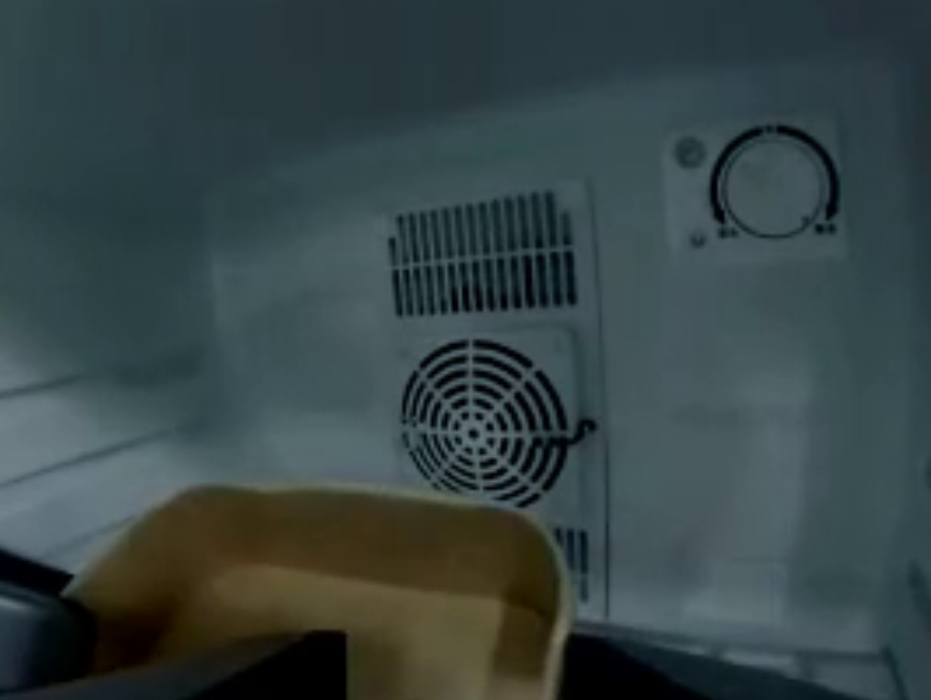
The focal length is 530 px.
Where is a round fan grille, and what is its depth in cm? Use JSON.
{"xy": [481, 407], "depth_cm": 22.4}
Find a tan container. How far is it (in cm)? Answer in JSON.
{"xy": [449, 600], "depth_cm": 13.7}
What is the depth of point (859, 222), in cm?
15.0
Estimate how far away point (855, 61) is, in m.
0.14
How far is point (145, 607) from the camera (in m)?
0.15
